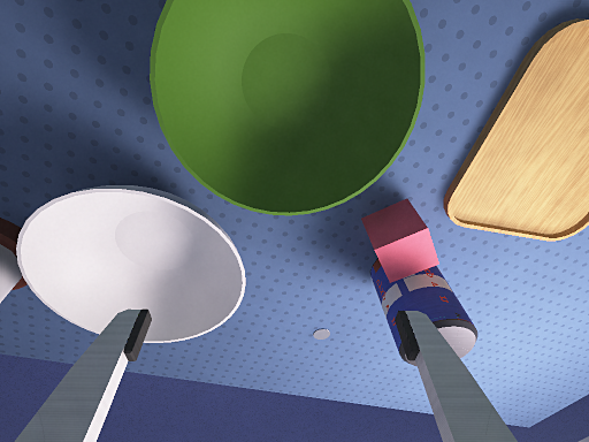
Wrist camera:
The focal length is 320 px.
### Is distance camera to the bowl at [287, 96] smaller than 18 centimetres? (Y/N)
N

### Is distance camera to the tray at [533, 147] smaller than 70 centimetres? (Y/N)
Y

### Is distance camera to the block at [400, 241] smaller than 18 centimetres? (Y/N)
N

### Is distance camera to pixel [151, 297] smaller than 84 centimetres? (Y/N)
Y

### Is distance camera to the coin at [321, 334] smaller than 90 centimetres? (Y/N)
Y

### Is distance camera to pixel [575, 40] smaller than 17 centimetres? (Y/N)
N

